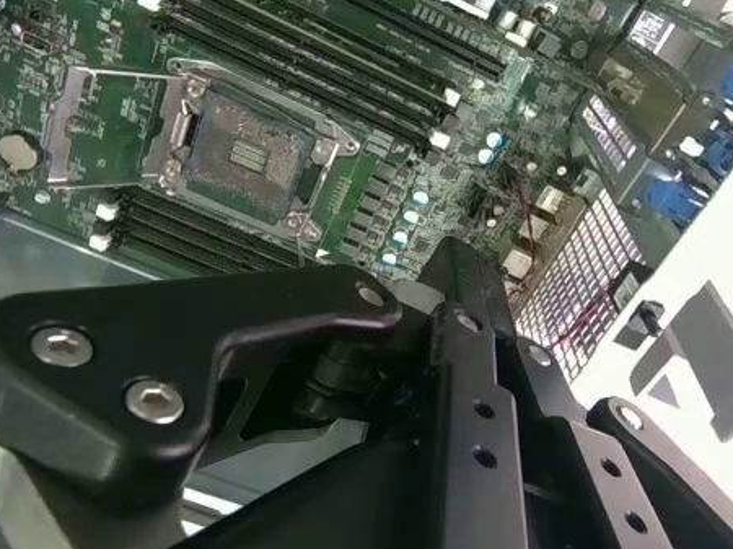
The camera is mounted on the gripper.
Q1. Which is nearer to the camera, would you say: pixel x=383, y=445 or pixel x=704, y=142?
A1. Pixel x=383, y=445.

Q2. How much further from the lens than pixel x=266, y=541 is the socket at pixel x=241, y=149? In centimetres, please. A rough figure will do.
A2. About 28 centimeters.

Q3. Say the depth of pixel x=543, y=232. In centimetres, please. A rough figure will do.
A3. About 34 centimeters.

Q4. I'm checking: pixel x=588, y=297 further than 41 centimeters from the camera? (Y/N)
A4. N.

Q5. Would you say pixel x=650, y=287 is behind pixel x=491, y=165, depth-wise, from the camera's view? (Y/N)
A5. N.

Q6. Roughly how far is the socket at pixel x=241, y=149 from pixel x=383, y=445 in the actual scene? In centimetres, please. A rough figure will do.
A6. About 28 centimeters.

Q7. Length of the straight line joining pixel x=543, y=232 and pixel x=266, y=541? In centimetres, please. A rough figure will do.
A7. About 30 centimeters.

